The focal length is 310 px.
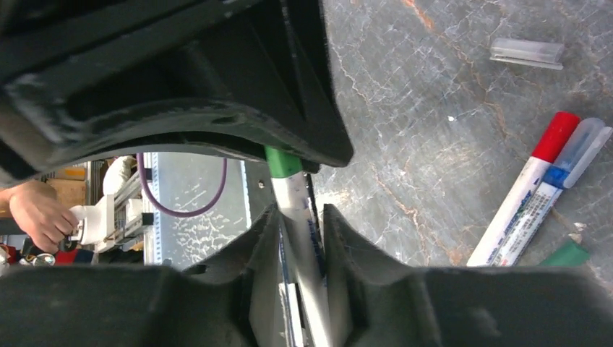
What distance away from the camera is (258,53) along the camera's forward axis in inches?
3.68

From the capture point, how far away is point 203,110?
73 millimetres

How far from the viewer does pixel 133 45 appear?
0.057 metres

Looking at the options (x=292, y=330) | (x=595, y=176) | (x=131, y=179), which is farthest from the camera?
(x=131, y=179)

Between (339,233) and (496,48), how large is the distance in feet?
0.654

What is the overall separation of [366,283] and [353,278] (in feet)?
0.055

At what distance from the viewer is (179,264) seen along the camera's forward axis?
59.1 centimetres

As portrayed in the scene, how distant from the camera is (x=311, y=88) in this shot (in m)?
0.118

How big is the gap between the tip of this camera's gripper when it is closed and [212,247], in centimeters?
39.4

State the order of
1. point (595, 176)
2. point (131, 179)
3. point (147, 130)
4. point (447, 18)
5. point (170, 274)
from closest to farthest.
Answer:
point (170, 274)
point (147, 130)
point (595, 176)
point (447, 18)
point (131, 179)

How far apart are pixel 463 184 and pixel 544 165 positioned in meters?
0.053

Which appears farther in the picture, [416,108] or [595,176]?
[416,108]

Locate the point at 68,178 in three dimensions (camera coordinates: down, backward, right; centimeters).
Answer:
(4.3, -308.5, -235.7)

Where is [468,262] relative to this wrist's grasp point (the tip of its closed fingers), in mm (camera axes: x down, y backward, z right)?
(46, -74, 119)

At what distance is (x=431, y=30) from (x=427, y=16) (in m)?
0.014

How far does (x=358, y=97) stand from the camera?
1.020 feet

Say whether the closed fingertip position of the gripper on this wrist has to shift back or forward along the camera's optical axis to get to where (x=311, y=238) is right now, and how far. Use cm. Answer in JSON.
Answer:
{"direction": "back", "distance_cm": 2.3}

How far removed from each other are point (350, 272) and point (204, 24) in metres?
0.064

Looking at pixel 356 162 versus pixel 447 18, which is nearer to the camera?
pixel 447 18

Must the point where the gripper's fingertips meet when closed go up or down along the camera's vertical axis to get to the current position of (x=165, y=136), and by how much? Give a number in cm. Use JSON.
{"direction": "up", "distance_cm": 2.8}

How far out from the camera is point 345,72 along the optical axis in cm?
32.5

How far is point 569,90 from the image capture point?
19.2cm

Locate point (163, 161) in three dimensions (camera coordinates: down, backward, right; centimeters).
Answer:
(-2.9, -68.4, -31.0)

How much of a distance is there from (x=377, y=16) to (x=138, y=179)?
681 millimetres

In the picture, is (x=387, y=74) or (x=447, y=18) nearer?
(x=447, y=18)

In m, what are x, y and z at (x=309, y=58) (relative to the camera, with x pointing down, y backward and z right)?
(-0.044, -0.119, 0.002)

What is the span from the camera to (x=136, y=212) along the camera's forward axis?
755mm
